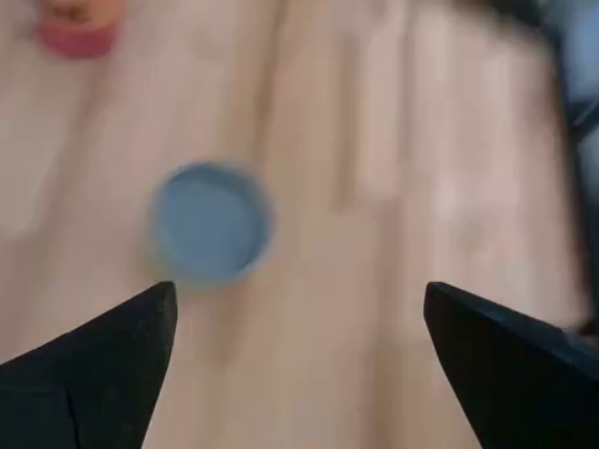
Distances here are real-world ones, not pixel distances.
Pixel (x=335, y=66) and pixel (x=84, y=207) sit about 10.4 inches from each other.
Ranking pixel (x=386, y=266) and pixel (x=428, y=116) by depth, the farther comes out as pixel (x=428, y=116).
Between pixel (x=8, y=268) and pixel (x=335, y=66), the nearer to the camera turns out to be pixel (x=8, y=268).
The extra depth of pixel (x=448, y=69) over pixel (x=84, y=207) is 8.5 inches.
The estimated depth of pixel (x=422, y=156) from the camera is 16.2 inches.
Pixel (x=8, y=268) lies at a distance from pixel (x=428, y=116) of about 15.6 inches.
